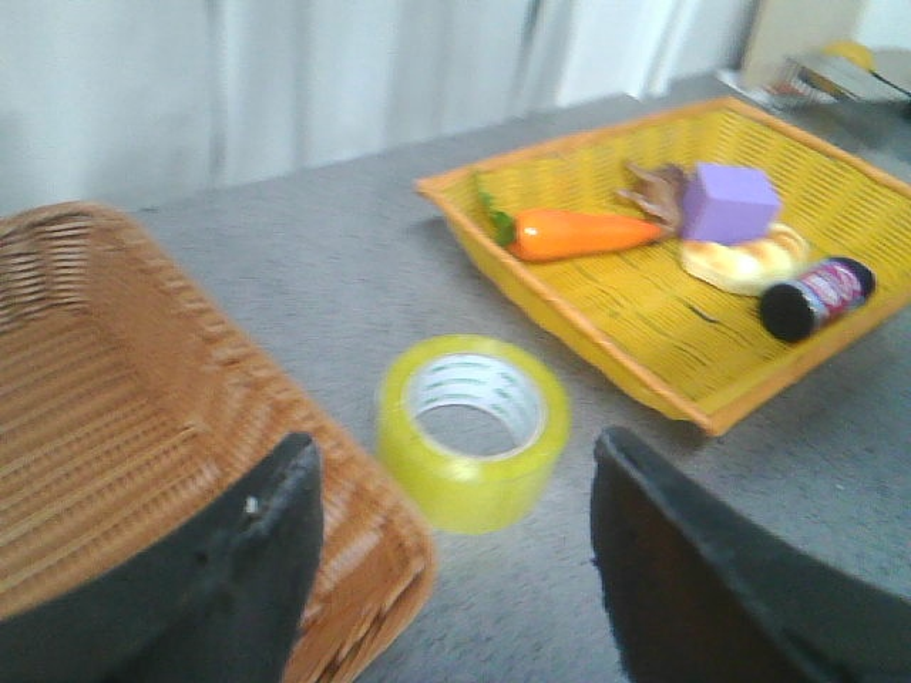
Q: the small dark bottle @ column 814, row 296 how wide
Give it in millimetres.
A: It measures about 41 mm.
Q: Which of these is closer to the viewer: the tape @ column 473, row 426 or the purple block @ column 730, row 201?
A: The tape.
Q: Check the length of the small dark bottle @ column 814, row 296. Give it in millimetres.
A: Roughly 93 mm at its longest.
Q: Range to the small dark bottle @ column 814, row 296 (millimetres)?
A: Somewhere near 522 mm.
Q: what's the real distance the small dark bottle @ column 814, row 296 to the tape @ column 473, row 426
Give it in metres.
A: 0.276 m
